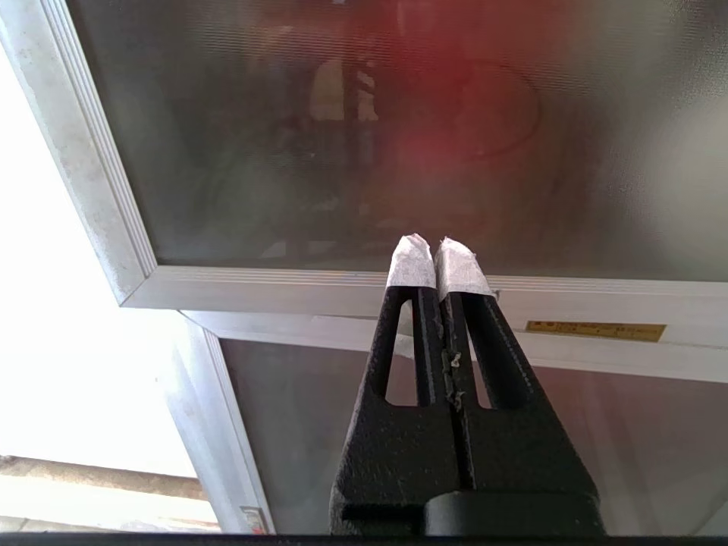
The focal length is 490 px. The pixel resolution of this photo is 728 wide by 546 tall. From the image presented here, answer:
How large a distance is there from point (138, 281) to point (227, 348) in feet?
0.268

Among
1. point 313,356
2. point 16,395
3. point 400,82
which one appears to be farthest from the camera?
point 16,395

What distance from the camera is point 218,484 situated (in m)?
0.523

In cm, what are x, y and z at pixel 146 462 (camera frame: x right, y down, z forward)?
(-43.8, 38.4, 99.9)

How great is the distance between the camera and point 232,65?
0.255 m

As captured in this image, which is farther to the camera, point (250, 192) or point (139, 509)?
point (139, 509)

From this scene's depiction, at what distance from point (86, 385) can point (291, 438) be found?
568 millimetres

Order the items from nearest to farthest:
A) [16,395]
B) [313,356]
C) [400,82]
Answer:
[400,82] < [313,356] < [16,395]

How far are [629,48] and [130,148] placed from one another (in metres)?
0.274

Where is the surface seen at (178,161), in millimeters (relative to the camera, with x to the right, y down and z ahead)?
(-110, -66, 295)

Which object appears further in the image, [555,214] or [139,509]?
[139,509]

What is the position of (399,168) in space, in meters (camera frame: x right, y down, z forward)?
(0.020, -0.059, 0.274)

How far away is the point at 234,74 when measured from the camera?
258 mm

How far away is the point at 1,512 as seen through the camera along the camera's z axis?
1.161 m

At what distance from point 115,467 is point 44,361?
0.335m

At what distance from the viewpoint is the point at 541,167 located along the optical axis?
0.856 feet

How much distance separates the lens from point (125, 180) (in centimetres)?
30.1

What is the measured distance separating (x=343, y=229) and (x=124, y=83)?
0.473ft

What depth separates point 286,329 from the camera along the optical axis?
1.134ft

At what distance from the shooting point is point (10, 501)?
3.716 feet

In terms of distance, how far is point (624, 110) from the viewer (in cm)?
23.5

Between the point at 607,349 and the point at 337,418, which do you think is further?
the point at 337,418

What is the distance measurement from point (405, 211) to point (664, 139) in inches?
5.54
